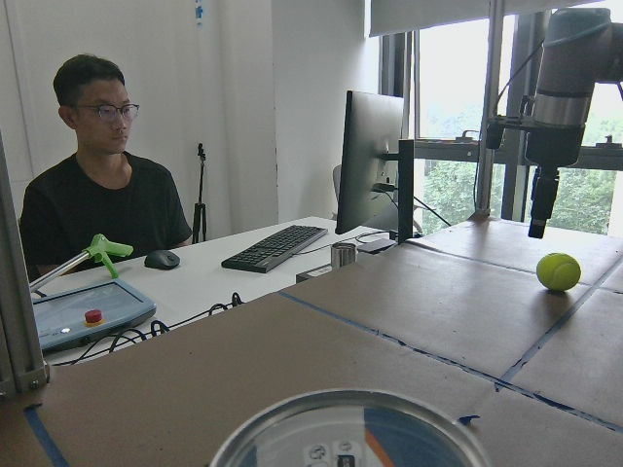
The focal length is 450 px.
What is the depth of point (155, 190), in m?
1.42
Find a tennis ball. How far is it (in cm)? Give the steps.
Pixel: (559, 271)
Edge pixels: (558, 253), (558, 290)
Span in pixels = 290 - 253 = 37 px
Real span ~ 6.2 cm
Distance = focal length * real span / span in pixels = 450 * 6.2 / 37 = 75.4 cm
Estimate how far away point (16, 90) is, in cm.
205.2
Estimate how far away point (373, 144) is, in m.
1.12
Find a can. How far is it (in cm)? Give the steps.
Pixel: (336, 427)
Edge pixels: (238, 428), (465, 428)
Span in pixels = 465 - 238 = 227 px
Real span ~ 22.6 cm
Distance = focal length * real span / span in pixels = 450 * 22.6 / 227 = 44.8 cm
